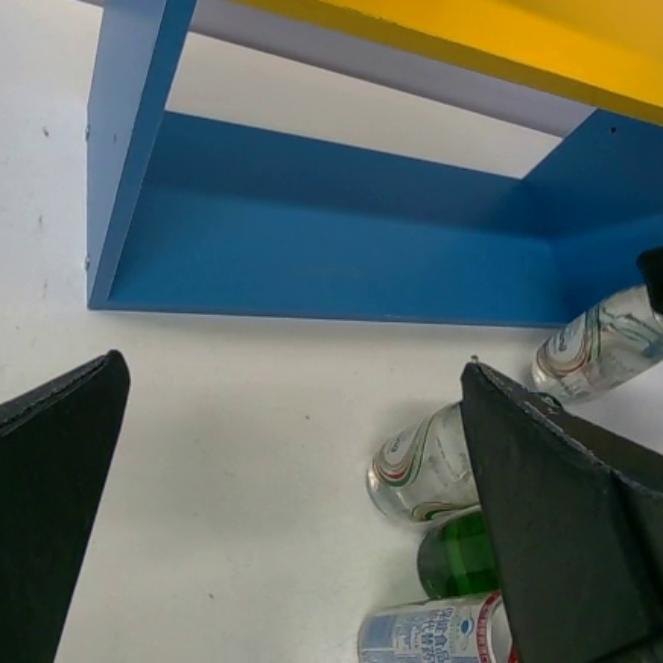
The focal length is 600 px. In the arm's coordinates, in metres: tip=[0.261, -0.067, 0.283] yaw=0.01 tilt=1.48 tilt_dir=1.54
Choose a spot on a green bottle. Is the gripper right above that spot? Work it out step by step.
Green bottle: pixel (455, 560)
Where the gripper would land: (115, 559)
Gap right in the picture ≈ 0.216 m
Gap up in the picture ≈ 0.013 m
Picture right, in the arm's axes = (cos(yaw), sin(yaw)) = (cos(0.01), sin(0.01)) = (1.000, 0.010)
Picture up, in the arm's axes = (-sin(yaw), cos(yaw)) = (-0.010, 1.000)
Move = gap right × picture right + gap up × picture up = 0.216 × (1.000, 0.010) + 0.013 × (-0.010, 1.000) = (0.216, 0.015) m
Goal = tip + move = (0.261, -0.067) + (0.216, 0.015) = (0.477, -0.052) m
Length of the move = √(0.216² + 0.015²) = 0.217 m
Lined up (within 0.02 m)? 0.217 ≥ 0.02, so no
